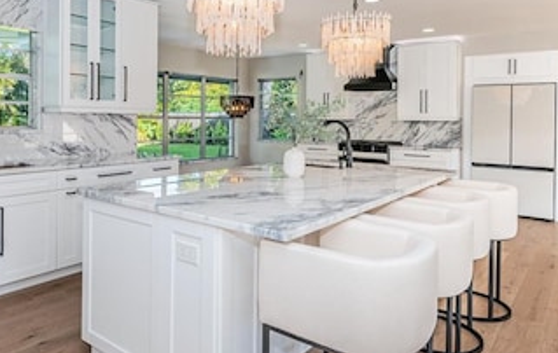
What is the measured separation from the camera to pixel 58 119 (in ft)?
13.1

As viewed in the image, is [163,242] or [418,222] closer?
[163,242]

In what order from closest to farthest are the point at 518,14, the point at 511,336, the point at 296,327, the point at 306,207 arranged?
the point at 296,327 → the point at 306,207 → the point at 511,336 → the point at 518,14

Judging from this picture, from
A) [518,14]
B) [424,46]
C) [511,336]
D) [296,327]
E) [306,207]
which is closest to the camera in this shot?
[296,327]

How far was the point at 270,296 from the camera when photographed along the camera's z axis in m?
1.81

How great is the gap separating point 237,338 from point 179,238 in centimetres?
47

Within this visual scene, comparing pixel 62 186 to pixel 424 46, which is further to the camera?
pixel 424 46

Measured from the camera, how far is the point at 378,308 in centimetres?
162

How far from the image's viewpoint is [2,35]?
11.9 ft

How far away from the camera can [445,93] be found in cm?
697

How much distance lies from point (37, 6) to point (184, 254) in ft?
9.95

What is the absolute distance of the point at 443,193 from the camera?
3264 millimetres

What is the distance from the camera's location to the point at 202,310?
76.2 inches

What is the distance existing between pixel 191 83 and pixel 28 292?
5224 mm

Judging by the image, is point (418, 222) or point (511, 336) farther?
point (511, 336)

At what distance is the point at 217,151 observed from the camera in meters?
8.75

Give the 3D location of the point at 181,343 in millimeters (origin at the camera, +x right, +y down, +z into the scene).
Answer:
(-424, 697, 2029)

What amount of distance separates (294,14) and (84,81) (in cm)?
250

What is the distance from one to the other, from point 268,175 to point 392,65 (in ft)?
15.6

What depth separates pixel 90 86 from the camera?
3931mm

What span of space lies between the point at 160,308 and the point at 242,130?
714 centimetres

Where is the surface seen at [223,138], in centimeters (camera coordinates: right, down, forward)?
(-109, -71, 883)

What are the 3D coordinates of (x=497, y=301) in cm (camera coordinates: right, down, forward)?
(146, 85, 365)
